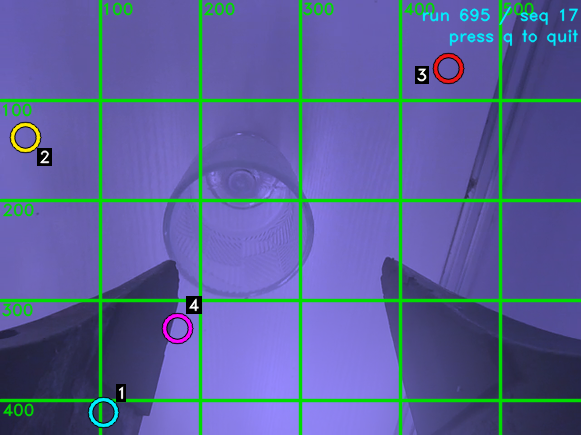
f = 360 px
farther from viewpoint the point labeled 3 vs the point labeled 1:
the point labeled 3
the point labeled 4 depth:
31 centimeters
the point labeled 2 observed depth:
24 centimeters
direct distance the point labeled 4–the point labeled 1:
23 centimeters
